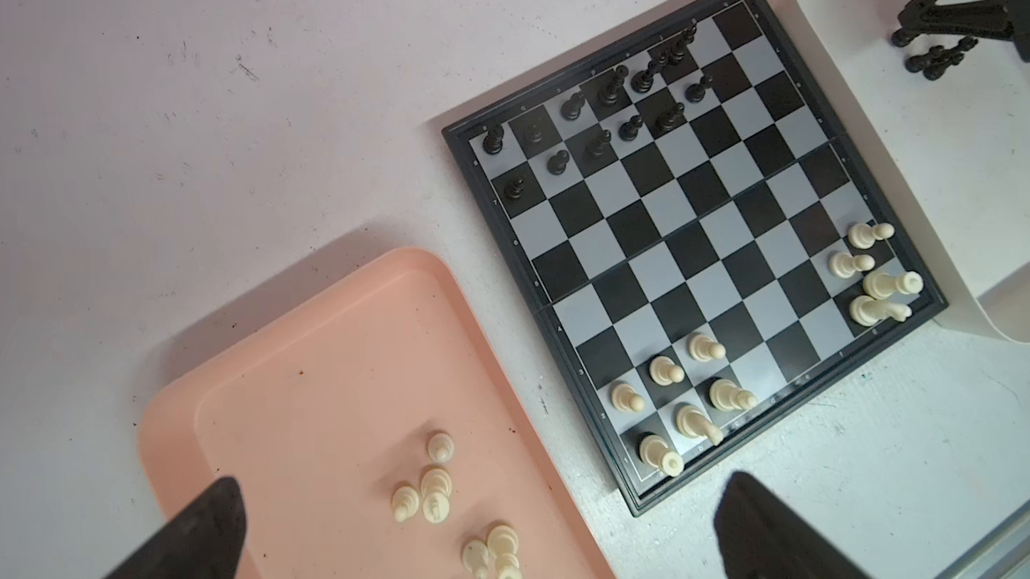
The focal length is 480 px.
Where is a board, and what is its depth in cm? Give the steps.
Location: (680, 235)
Edge pixels: (538, 323), (860, 158)
Span in the image = √((860 - 538)² + (323 - 158)²) = 362 px
True span ≈ 24.5 cm
Distance from the camera = focal length · true span / span in the image = 480 · 24.5 / 362 = 32.5 cm
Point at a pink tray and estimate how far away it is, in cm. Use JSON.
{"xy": [310, 413], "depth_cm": 29.4}
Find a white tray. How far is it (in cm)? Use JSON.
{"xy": [1012, 155], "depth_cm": 35.6}
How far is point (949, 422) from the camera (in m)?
0.32
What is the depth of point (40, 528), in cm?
27.7
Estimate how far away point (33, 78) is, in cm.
31.8
